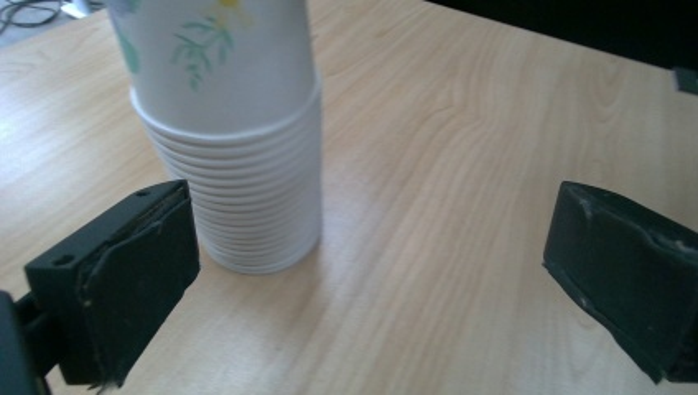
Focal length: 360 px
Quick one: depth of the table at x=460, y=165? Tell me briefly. The table at x=460, y=165 appears at a camera distance of 26.0 centimetres.
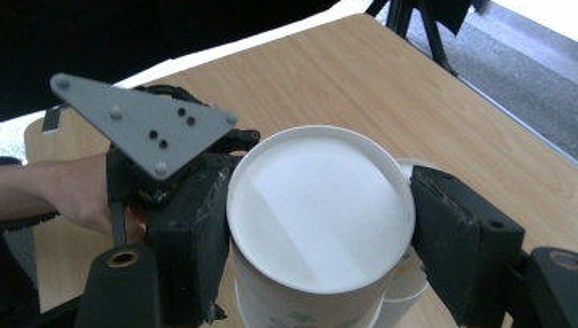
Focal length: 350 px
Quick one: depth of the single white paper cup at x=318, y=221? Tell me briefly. The single white paper cup at x=318, y=221 appears at a camera distance of 9.0 centimetres.
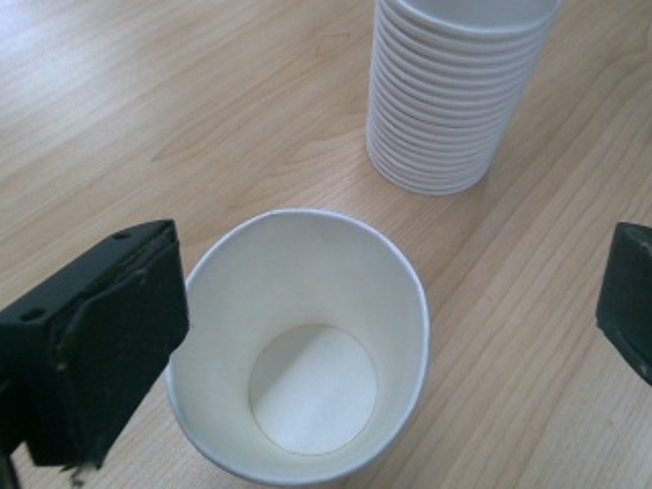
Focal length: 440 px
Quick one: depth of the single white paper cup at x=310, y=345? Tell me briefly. The single white paper cup at x=310, y=345 appears at a camera distance of 19.8 centimetres.
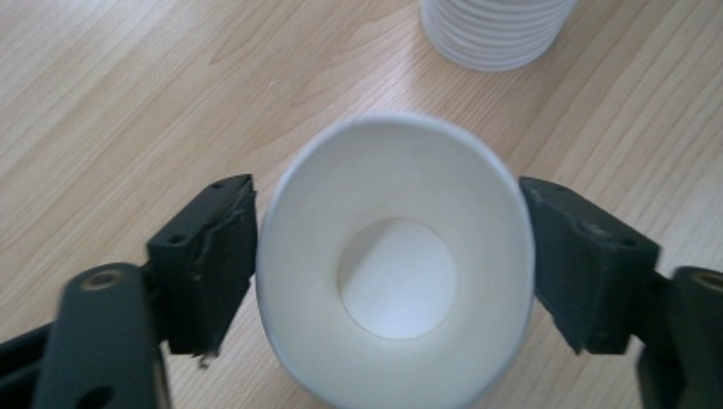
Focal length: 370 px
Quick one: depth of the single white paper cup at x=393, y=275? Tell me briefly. The single white paper cup at x=393, y=275 appears at a camera distance of 16.9 centimetres.
